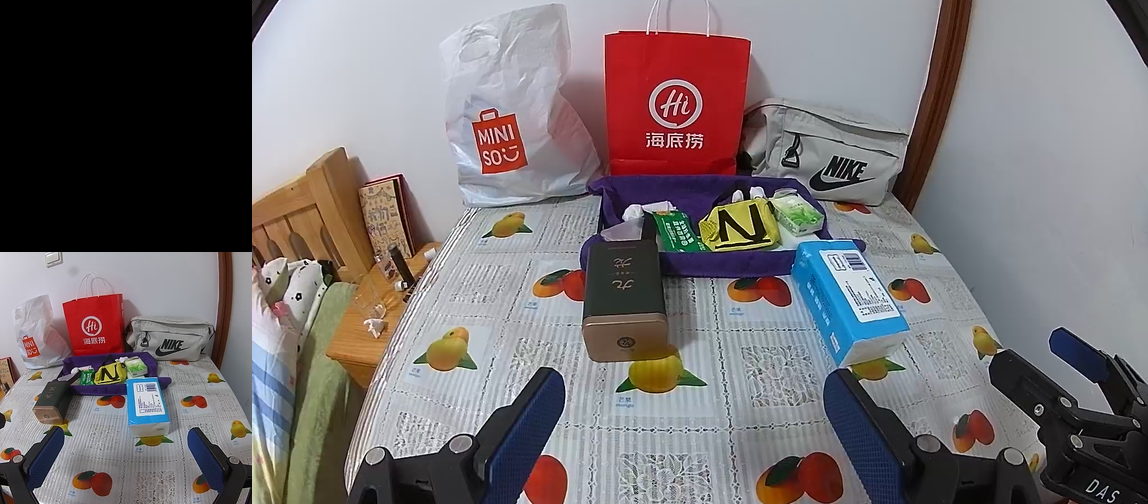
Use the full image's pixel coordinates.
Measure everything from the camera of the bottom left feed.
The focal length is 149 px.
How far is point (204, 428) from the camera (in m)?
0.329
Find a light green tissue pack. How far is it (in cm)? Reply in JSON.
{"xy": [136, 366], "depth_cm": 46.9}
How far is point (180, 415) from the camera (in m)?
0.374
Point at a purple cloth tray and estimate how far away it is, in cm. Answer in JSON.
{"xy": [154, 363], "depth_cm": 51.9}
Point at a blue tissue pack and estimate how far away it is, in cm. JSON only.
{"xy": [147, 406], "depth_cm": 33.2}
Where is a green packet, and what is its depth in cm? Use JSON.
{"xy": [87, 377], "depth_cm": 51.3}
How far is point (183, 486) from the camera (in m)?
0.225
